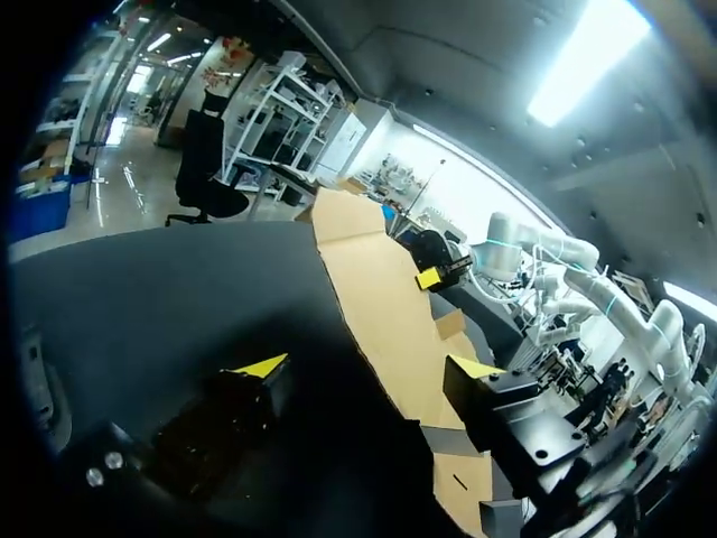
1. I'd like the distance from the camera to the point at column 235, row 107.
approximately 2.01 m
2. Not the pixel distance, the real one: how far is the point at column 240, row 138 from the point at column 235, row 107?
approximately 0.54 m
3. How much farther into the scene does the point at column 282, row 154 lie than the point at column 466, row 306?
approximately 1.64 m
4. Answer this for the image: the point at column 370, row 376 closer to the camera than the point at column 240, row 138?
yes
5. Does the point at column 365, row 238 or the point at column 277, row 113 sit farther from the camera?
the point at column 277, row 113
